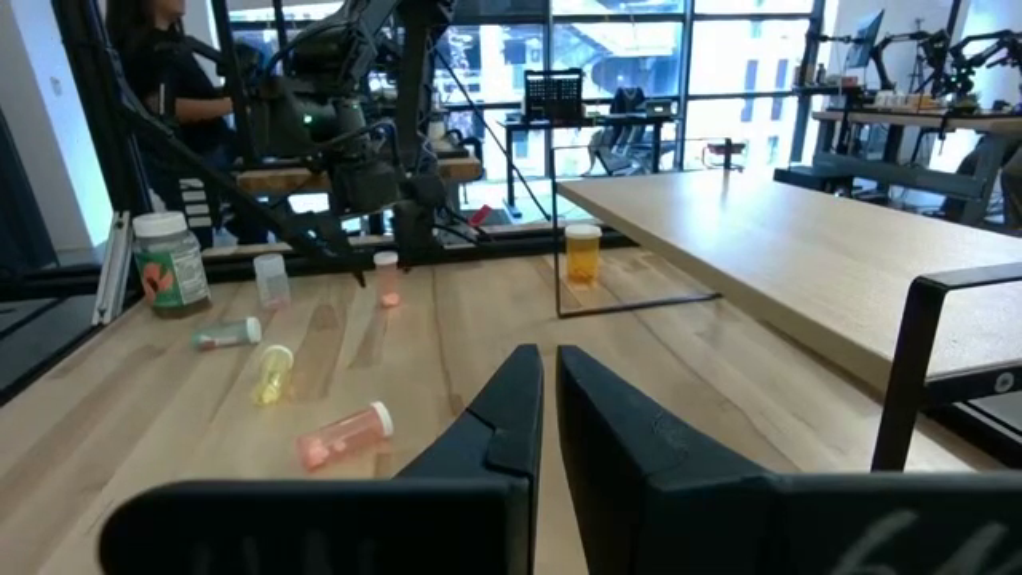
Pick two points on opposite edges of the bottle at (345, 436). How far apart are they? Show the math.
Real span: about 6.5 cm
Opposite edges: (299, 458), (390, 415)
Span in the image = sqrt((390 - 299)^2 + (458 - 415)^2) = 101 px
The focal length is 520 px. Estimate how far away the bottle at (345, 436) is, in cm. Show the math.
Depth = focal length * real span / span in the image = 520 * 6.5 / 101 = 33.5 cm
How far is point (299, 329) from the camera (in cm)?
55.3
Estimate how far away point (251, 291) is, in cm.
66.5
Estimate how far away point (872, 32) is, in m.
3.363
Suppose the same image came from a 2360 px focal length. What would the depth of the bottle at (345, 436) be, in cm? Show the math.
Depth = focal length * real span / span in the image = 2360 * 6.5 / 101 = 151.9 cm
